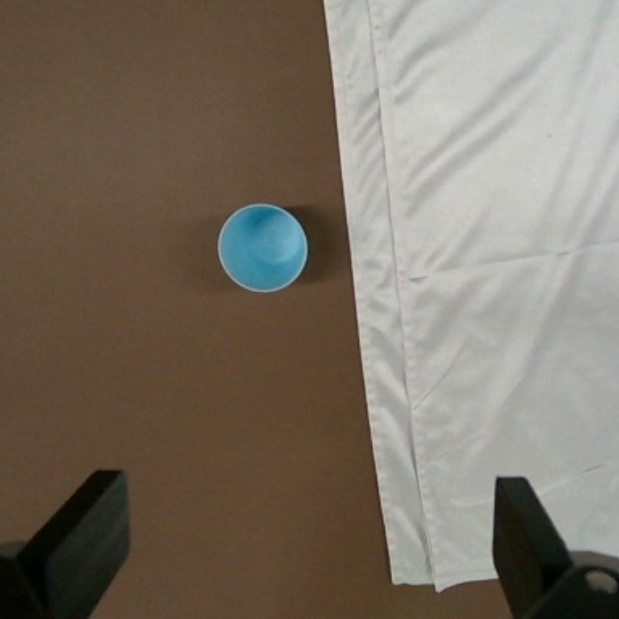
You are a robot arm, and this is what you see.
Can I get the width of the blue cup?

Something like 8.2 cm.

